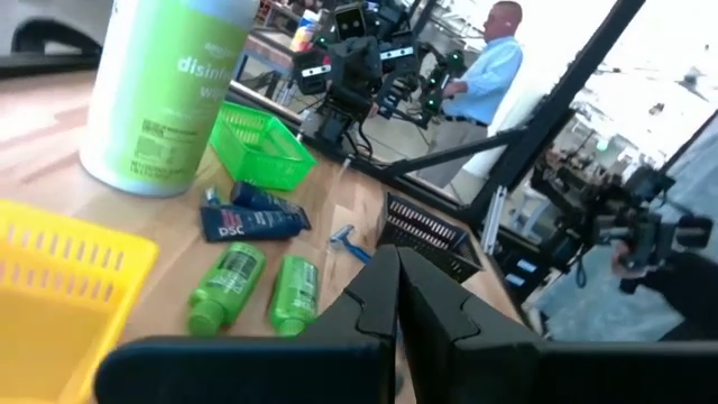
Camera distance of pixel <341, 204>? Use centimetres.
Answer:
It's 58.7 centimetres away.
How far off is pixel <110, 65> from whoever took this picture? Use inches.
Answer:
I'd say 12.2 inches.
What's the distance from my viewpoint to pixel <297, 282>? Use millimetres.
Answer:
Its depth is about 339 millimetres.
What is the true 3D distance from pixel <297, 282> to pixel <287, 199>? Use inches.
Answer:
approx 7.6 inches
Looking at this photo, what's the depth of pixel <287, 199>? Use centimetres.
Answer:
Pixel <287, 199> sits about 51.0 centimetres away.
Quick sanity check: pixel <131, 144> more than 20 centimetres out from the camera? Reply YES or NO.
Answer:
YES.
